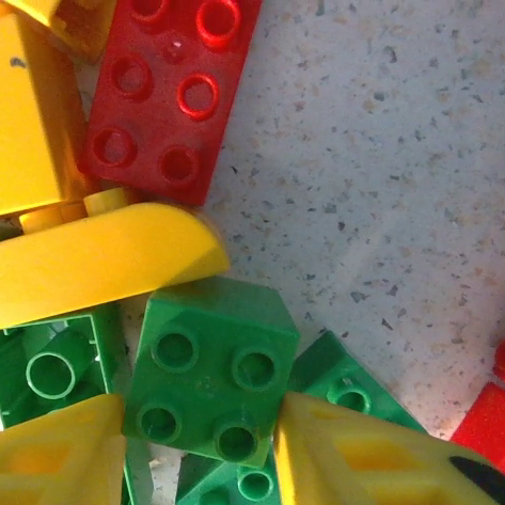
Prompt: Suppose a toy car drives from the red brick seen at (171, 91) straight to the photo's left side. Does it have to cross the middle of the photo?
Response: No.

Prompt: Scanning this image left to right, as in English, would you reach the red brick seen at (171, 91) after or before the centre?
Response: Before.

